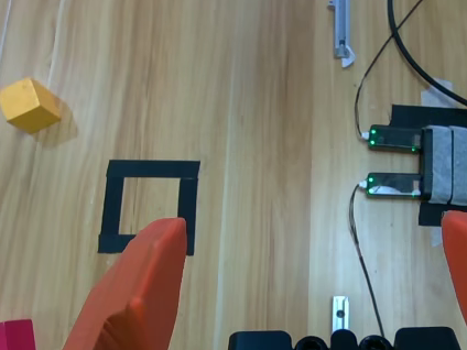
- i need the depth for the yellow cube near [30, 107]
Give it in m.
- Close to 0.451 metres.
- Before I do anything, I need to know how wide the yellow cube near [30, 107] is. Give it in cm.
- It's about 5.4 centimetres across.
